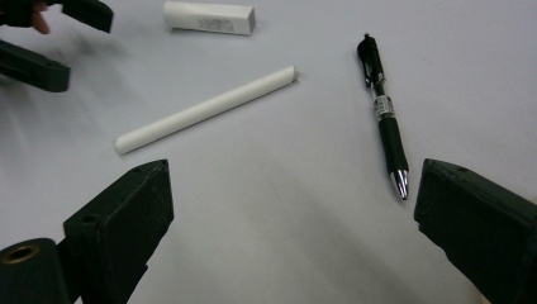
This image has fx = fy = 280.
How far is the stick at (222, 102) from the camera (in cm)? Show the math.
Actual size ≈ 14.5 cm
Edge pixels: (114, 148), (298, 71)
Size in the image = √((298 − 114)² + (148 − 71)²) = 199 px
Distance from the camera = focal length × actual size ÷ size in the image = 280 × 14.5 ÷ 199 = 20.4 cm
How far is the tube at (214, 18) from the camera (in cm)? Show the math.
Actual size ≈ 9.0 cm
Edge pixels: (164, 15), (255, 21)
Size in the image = √((255 − 164)² + (21 − 15)²) = 91 px
Distance from the camera = focal length × actual size ÷ size in the image = 280 × 9.0 ÷ 91 = 27.7 cm
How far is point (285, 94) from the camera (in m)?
0.214
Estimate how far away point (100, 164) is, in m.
0.197
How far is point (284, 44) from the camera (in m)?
0.247
